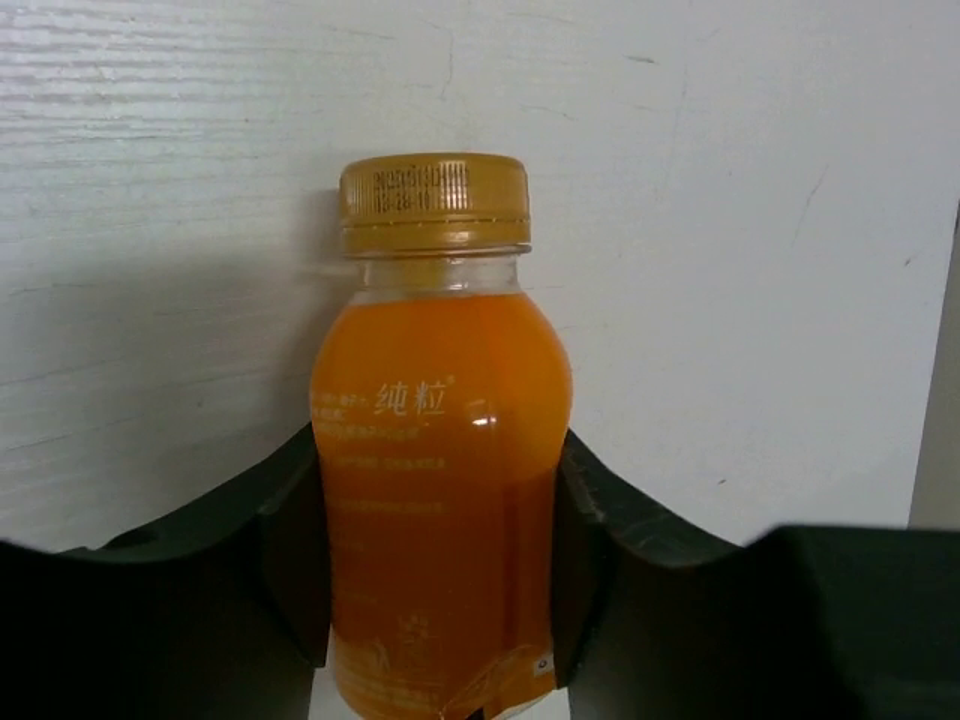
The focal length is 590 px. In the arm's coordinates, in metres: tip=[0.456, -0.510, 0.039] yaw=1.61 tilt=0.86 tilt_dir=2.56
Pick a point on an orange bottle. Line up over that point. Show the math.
Orange bottle: at (441, 495)
Where the gripper would land: (410, 412)
Gap right in the picture ≈ -0.025 m, ignoring height (the point only appears right of the landing spot because of the viewpoint)
Gap up in the picture ≈ 0.003 m
Picture right, in the arm's axes = (cos(yaw), sin(yaw)) = (cos(1.61), sin(1.61)) = (-0.039, 0.999)
Picture up, in the arm's axes = (-sin(yaw), cos(yaw)) = (-0.999, -0.039)
Move = gap right × picture right + gap up × picture up = -0.025 × (-0.039, 0.999) + 0.003 × (-0.999, -0.039) = (-0.002, -0.025) m
Target = tip + move = (0.456, -0.510) + (-0.002, -0.025) = (0.454, -0.535) m
Length of the move = √((-0.002)² + (-0.025)²) = 0.025 m
Lined up before the move (within 0.02 m)? 0.025 ≥ 0.02, so no
